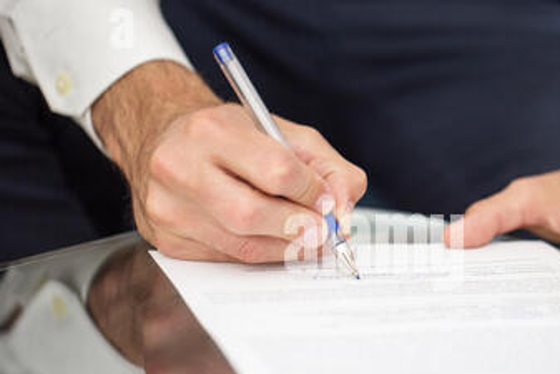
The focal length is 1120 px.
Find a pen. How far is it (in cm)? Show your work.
Pixel: (276, 133)
Edge pixels: (218, 45), (359, 278)
Span in pixels = √((359 − 218)² + (278 − 45)²) = 272 px
Real span ≈ 12.8 cm
Depth = focal length × real span / span in pixels = 1120 × 12.8 / 272 = 52.7 cm
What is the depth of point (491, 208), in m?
0.613
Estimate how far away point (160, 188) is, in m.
0.538
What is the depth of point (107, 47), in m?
0.652
